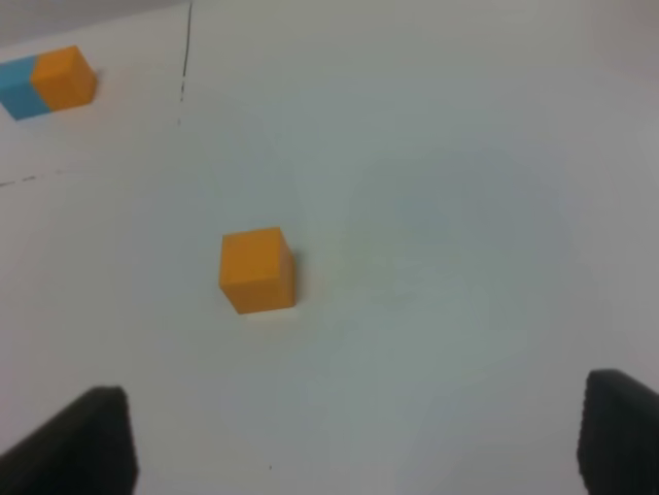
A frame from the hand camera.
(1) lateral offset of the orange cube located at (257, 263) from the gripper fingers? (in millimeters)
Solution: left: 37 millimeters
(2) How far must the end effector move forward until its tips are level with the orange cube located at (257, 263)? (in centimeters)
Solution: 22.0 centimeters
